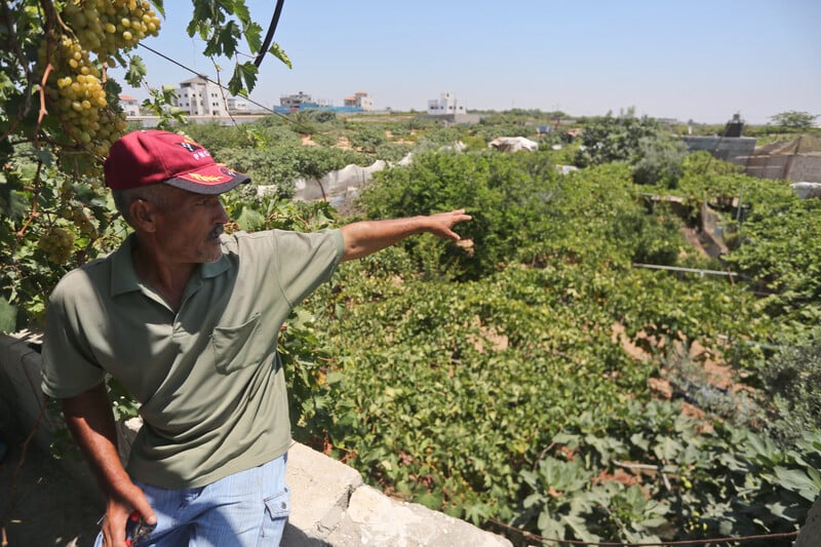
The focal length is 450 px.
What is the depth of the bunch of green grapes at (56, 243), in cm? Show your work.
Endpoints: (56, 227), (56, 263)
Real size ≈ 13.1 cm
Apparent size = 263 − 227 = 36 px
Depth = focal length × real size ÷ apparent size = 450 × 13.1 ÷ 36 = 163.8 cm
